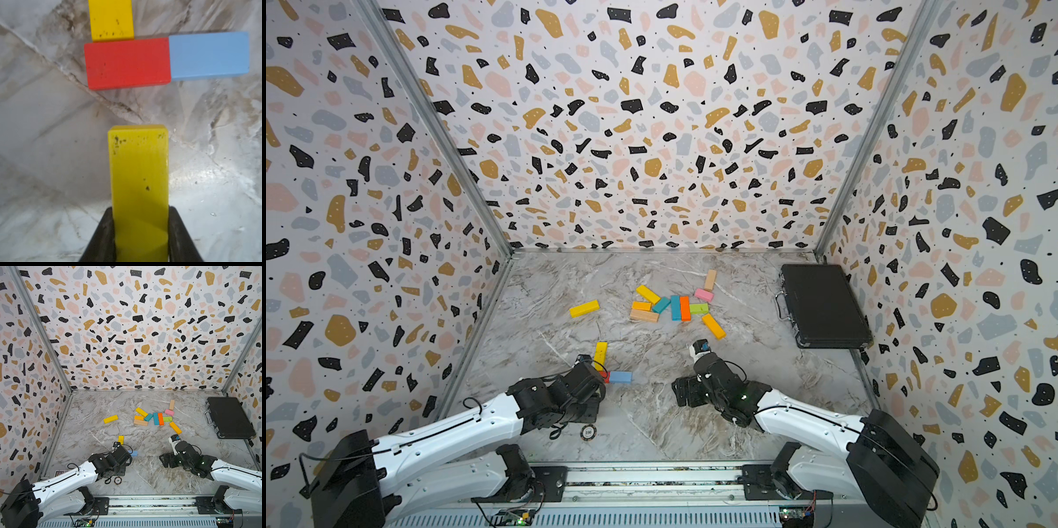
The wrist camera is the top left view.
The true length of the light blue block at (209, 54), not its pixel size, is 5.9 centimetres.
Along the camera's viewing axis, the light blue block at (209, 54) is 11.4 centimetres out.
